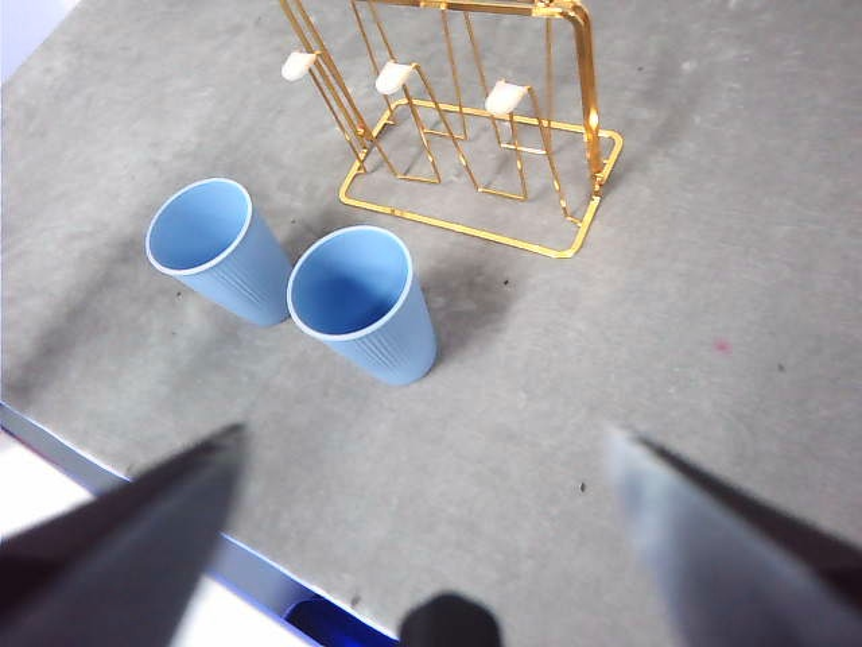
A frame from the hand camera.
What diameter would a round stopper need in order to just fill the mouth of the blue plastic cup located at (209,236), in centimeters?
8 centimeters.
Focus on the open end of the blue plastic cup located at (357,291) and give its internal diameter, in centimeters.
8 centimeters.
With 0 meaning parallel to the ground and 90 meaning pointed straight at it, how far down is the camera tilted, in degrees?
59 degrees.
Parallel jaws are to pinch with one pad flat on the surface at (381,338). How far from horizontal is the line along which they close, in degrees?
3 degrees.
